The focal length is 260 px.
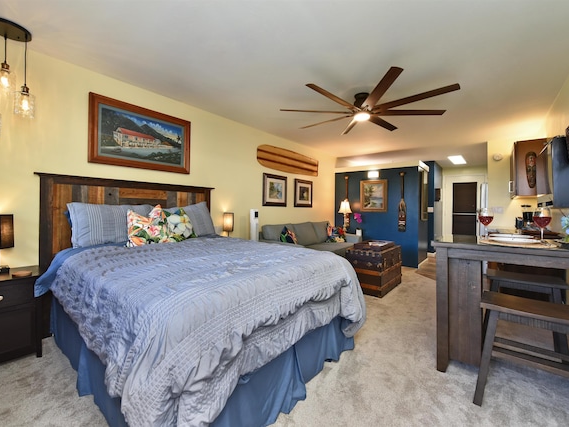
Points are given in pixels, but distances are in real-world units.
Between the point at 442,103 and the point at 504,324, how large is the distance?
2661 mm

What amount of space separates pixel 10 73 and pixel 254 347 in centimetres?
311

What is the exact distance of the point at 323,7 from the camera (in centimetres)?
185

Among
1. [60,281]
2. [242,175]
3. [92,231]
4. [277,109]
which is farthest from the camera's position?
[242,175]

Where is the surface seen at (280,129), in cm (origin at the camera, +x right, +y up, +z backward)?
(-7, 148, -465)

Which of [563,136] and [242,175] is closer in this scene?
[563,136]

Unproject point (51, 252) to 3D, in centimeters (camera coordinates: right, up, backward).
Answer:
(-222, -37, -249)

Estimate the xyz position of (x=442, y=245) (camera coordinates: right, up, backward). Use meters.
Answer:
(1.17, -0.24, -1.96)

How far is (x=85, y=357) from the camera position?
1.63 m

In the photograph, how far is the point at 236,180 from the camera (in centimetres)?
432

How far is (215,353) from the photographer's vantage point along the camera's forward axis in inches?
43.4

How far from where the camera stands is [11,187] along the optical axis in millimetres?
2319

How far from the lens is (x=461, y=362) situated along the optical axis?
6.68ft

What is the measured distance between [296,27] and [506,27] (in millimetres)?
1602

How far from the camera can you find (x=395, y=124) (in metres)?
4.20

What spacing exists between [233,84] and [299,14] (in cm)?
128

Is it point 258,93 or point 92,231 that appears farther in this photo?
point 258,93

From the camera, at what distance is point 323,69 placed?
8.70 ft

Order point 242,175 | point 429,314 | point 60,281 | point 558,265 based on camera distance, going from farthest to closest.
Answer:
point 242,175
point 429,314
point 60,281
point 558,265

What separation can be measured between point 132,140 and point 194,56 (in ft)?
4.18

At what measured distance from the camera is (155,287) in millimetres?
1266

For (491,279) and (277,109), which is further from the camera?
(277,109)

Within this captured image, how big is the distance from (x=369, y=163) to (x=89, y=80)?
6.35m
